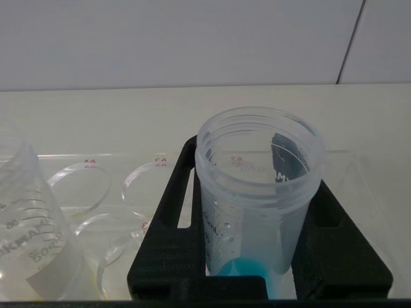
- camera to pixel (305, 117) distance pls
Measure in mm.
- 276 mm
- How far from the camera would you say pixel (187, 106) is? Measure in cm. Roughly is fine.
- 30 cm
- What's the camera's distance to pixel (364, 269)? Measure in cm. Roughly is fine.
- 6 cm
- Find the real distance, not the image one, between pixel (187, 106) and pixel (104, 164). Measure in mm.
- 106 mm
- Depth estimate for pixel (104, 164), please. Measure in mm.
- 242 mm
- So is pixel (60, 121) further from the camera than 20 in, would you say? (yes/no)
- No
